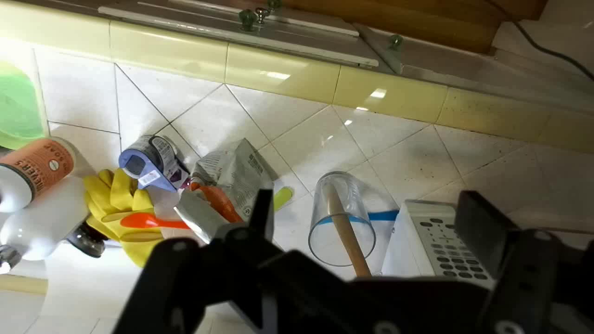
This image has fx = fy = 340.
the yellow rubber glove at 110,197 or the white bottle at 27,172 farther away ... the yellow rubber glove
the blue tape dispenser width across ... 9 centimeters
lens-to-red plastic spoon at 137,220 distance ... 53 centimeters
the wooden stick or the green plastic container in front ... the wooden stick
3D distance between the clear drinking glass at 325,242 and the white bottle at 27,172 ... 41 centimeters
